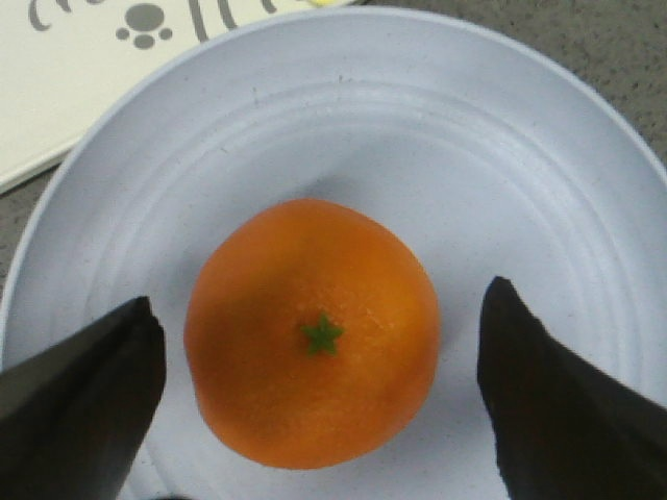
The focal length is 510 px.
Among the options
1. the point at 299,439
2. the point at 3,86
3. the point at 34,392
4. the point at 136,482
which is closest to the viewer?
the point at 34,392

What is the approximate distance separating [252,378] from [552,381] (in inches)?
2.85

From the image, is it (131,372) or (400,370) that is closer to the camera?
(131,372)

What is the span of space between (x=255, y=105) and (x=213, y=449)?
122 mm

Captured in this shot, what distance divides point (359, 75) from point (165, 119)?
0.072 m

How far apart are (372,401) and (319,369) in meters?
0.016

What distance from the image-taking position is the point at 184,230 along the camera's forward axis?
0.187 m

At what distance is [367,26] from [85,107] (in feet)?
0.358

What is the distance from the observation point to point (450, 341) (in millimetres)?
189

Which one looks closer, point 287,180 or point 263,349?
point 263,349

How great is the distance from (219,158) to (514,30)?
0.447 ft

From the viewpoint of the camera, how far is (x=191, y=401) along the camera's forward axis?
17.9cm

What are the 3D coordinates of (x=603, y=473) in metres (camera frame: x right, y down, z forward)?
(0.036, 0.033, 0.069)

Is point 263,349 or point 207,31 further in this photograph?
point 207,31

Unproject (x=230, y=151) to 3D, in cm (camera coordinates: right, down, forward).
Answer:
(-3.9, -2.8, 19.0)

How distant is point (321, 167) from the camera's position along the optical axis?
19.9 cm

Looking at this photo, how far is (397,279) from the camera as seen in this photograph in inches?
5.41

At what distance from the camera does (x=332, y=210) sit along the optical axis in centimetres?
14.7

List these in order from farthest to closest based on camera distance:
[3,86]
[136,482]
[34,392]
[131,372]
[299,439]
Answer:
[3,86] > [136,482] > [299,439] > [131,372] > [34,392]

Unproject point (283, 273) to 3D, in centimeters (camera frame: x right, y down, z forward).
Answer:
(-1.3, 1.2, 13.2)

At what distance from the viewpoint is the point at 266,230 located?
14.1 centimetres

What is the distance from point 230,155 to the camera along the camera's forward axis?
0.625 ft

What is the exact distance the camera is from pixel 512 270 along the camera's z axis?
192 mm
